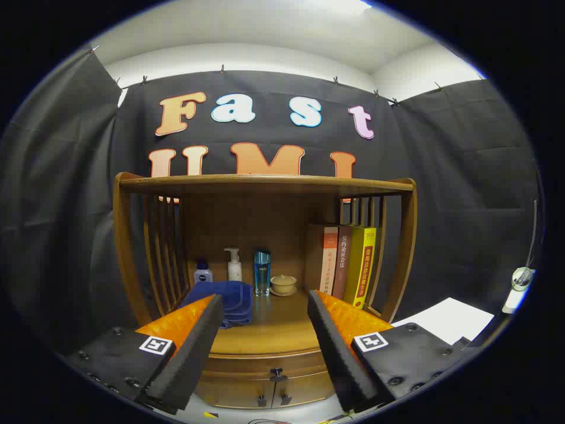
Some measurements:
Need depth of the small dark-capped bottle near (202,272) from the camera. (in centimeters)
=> About 56.2cm.
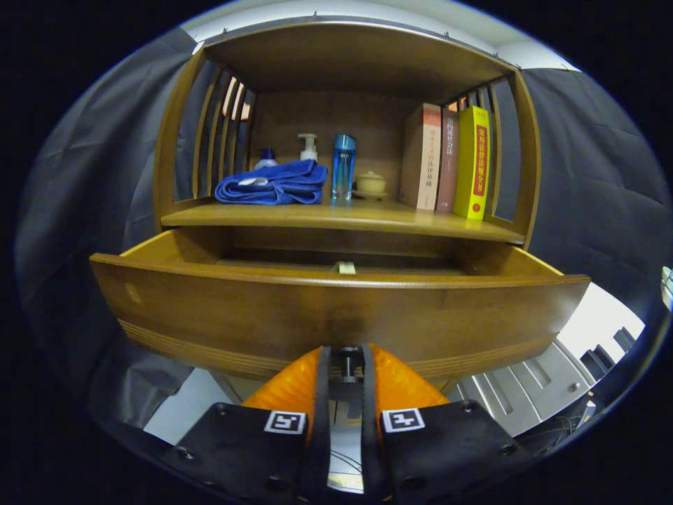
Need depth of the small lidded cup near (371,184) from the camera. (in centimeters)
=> About 51.8cm.
